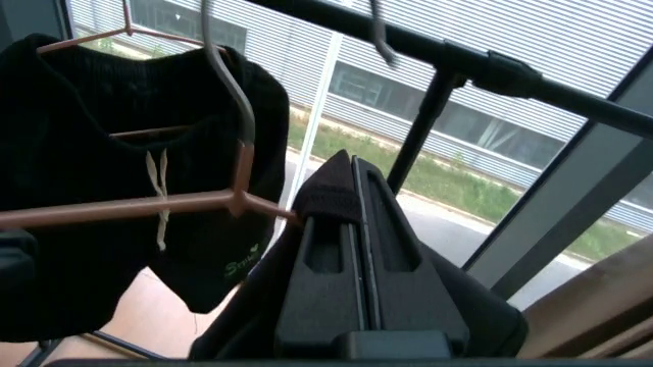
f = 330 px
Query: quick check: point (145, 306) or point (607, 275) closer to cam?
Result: Point (607, 275) is closest.
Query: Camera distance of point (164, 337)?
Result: 44.1in or so.
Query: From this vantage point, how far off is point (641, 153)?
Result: Depth: 23.9in.
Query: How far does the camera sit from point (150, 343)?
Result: Looks like 43.1in.
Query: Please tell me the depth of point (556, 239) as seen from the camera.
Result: Maybe 29.9in.
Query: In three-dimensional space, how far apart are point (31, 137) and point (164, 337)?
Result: About 39.4in, straight-line.
